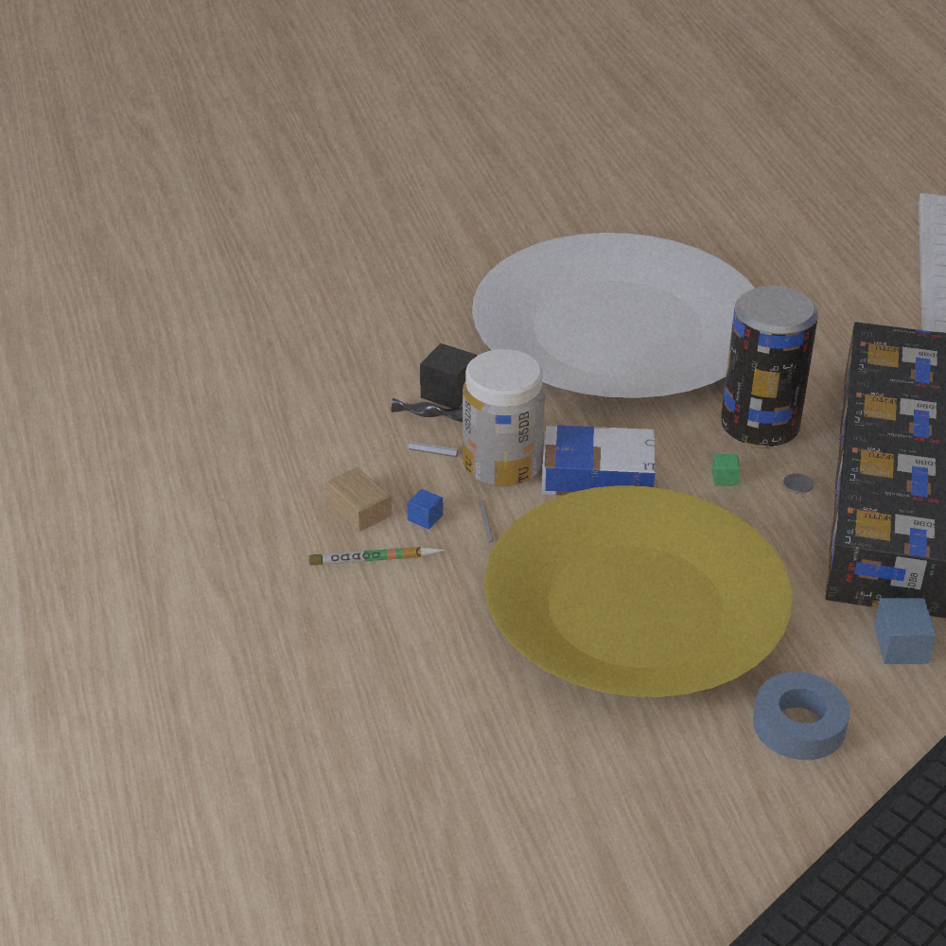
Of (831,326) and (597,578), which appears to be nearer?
(597,578)

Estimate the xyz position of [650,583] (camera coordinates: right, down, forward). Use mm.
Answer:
(133, 82, 1250)

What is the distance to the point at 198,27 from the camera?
6.572 ft

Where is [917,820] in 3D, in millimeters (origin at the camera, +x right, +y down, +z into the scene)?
(282, 221, 1062)

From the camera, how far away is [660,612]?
122.6 centimetres

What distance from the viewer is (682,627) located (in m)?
1.214

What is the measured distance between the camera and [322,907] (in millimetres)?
1030

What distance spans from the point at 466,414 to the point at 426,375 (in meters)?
0.115

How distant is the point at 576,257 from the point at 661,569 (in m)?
0.427

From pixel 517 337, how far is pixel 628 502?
0.252m

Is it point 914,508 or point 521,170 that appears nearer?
point 914,508

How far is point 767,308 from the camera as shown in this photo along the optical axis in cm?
132.3

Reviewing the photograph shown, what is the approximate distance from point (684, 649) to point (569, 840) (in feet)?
0.623

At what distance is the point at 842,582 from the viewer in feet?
4.026

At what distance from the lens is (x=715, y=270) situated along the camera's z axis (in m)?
1.557

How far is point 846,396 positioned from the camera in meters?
1.377

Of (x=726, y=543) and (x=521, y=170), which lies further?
(x=521, y=170)
